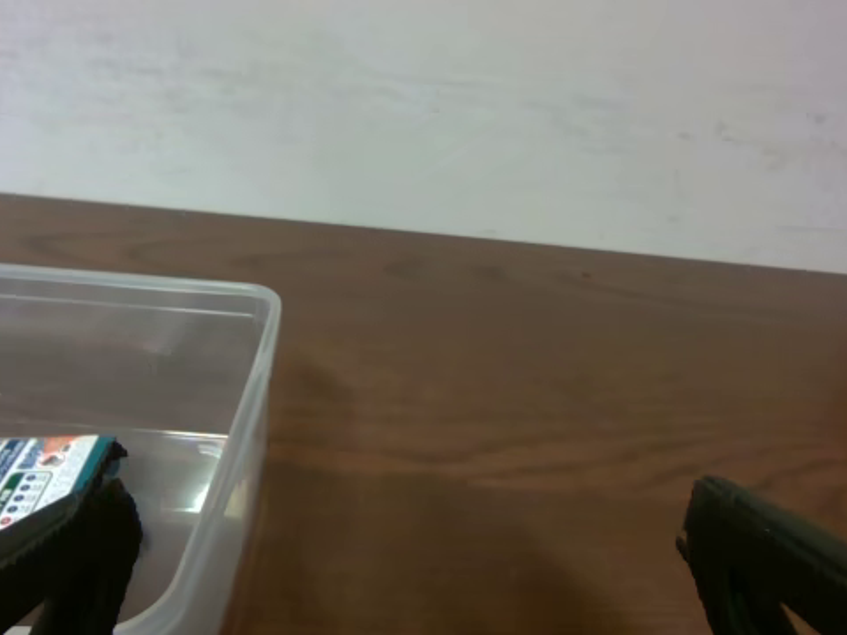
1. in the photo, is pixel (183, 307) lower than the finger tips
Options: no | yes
no
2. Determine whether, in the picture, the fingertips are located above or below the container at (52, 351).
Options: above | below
below
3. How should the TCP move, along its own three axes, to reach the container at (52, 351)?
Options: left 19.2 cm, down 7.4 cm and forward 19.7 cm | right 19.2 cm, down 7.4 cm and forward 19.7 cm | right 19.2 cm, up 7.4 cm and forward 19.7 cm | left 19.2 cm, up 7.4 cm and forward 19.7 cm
left 19.2 cm, down 7.4 cm and forward 19.7 cm
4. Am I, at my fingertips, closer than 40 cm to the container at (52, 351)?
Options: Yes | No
Yes
